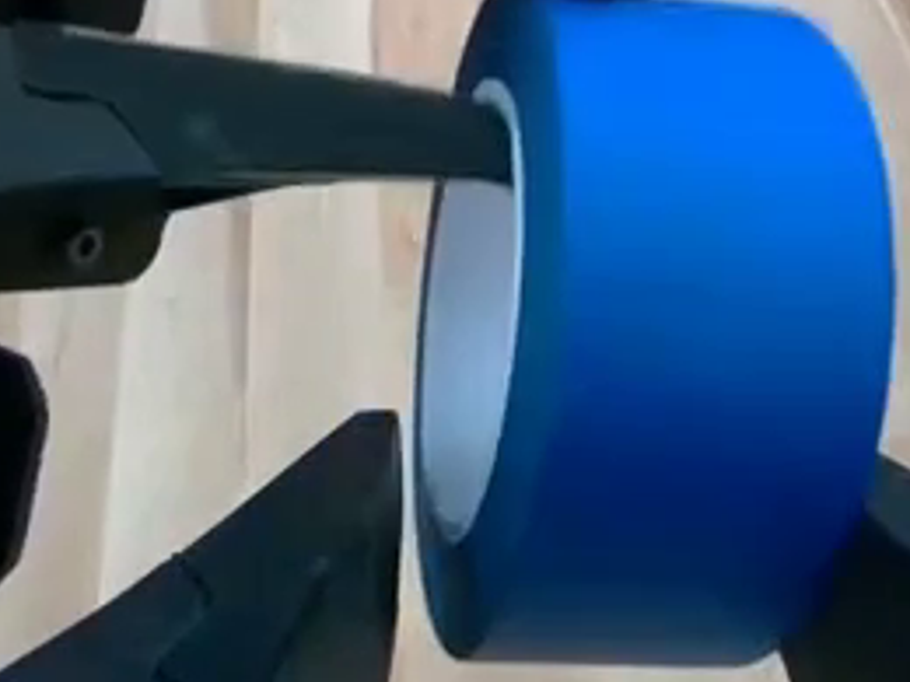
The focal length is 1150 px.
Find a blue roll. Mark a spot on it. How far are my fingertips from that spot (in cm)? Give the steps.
Where the fingertips would meet: pixel (602, 471), depth ≈ 10.9 cm
Blue roll: pixel (656, 316), depth ≈ 7.7 cm
Forward = object depth - fingertip depth = 7.7 - 10.9 = -3.2 cm
Right of the fingertips ≈ 0.0 cm
Down from the fingertips ≈ -1.6 cm
Straight-line distance = sqrt(forward^2 + right^2 + down^2) = sqrt((-3.2)^2 + 0.0^2 + (-1.6)^2) = 3.6 cm
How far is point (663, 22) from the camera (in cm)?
8.8
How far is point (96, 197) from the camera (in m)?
0.14
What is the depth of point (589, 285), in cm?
7.7
